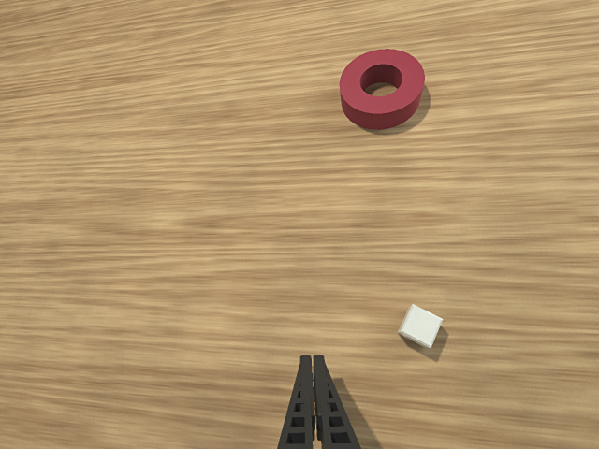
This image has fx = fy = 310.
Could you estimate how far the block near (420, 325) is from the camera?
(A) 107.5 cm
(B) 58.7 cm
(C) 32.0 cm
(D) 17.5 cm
D
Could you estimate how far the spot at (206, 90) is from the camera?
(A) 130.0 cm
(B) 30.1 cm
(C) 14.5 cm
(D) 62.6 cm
B
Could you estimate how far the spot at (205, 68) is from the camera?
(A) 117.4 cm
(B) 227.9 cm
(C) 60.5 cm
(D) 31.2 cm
D
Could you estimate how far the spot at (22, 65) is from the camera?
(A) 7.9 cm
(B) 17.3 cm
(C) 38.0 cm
C
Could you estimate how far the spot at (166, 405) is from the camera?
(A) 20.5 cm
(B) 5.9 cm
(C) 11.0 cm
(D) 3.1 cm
A
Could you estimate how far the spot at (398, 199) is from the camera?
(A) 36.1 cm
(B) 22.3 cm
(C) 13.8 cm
B
